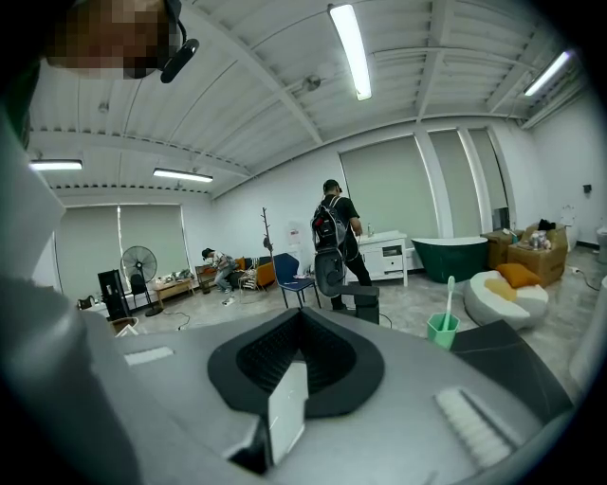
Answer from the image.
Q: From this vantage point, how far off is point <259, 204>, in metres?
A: 3.383 metres
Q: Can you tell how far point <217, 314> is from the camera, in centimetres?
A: 194.9 centimetres
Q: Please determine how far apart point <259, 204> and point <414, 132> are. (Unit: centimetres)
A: 363.9 centimetres
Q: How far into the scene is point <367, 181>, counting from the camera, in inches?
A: 95.7 inches
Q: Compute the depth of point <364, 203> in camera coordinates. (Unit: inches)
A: 98.7 inches
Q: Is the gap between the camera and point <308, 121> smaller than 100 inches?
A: Yes
